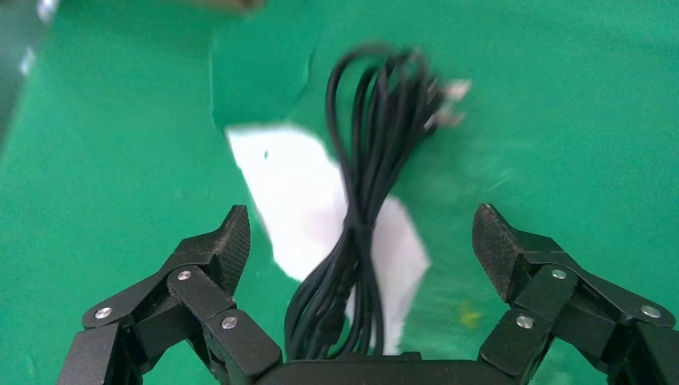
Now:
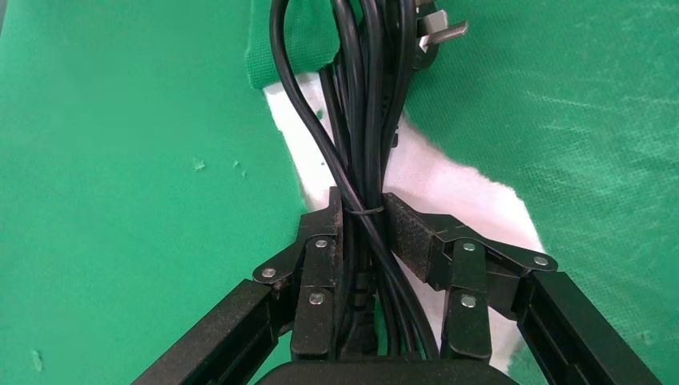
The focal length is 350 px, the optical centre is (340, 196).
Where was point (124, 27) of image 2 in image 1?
[121, 96]
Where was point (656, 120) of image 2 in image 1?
[475, 151]
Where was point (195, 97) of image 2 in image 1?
[174, 144]
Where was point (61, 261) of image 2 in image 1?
[58, 278]
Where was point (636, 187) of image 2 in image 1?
[470, 194]
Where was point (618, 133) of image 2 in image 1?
[455, 160]
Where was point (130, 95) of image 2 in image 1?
[123, 144]
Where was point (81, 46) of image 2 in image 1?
[87, 109]
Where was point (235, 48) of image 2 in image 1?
[203, 110]
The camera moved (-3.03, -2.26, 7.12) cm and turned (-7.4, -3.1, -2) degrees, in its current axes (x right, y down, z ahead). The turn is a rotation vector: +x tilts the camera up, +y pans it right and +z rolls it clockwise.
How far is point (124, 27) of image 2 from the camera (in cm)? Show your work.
In image 1: (121, 96)
Lens distortion: small
Corrected for the turn = (121, 96) rotated by (7.4, 3.1, 2) degrees = (141, 42)
Shift in x = 141 − 124 = 17 px
Pixels from centre = 141 − 340 = -199 px
Depth = (focal length × move right − pixels from centre × move ahead) / shift = (350 × (-3.03) − (-199) × 7.12) / 17 = (-1060.5 − (-1416.88)) / 17 = 356.38 / 17 = 21.0 cm
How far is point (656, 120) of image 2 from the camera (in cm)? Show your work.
In image 1: (475, 151)
Lens distortion: small
Corrected for the turn = (475, 151) rotated by (7.4, 3.1, 2) degrees = (503, 108)
Shift in x = 503 − 656 = -153 px
Pixels from centre = 503 − 340 = 163 px
Depth = (focal length × move right − pixels from centre × move ahead) / shift = (350 × (-3.03) − 163 × 7.12) / (-153) = (-1060.5 − 1160.56) / (-153) = -2221.06 / (-153) = 14.5 cm
